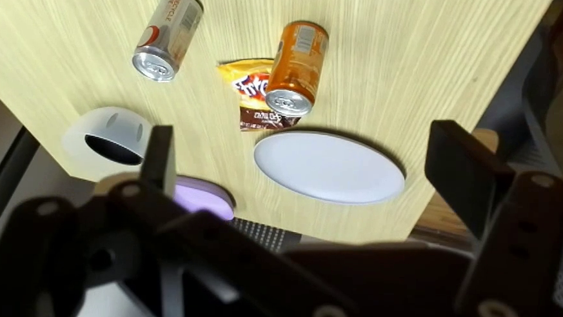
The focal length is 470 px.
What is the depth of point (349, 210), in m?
0.97
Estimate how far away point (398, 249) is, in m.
0.10
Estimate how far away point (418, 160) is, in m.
0.71
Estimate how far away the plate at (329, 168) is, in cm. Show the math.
Real span ≈ 25.1 cm
Edge pixels: (255, 146), (404, 183)
Apparent span = sqrt((404 - 255)^2 + (183 - 146)^2) = 154 px
Distance = focal length * real span / apparent span = 470 * 25.1 / 154 = 76.6 cm
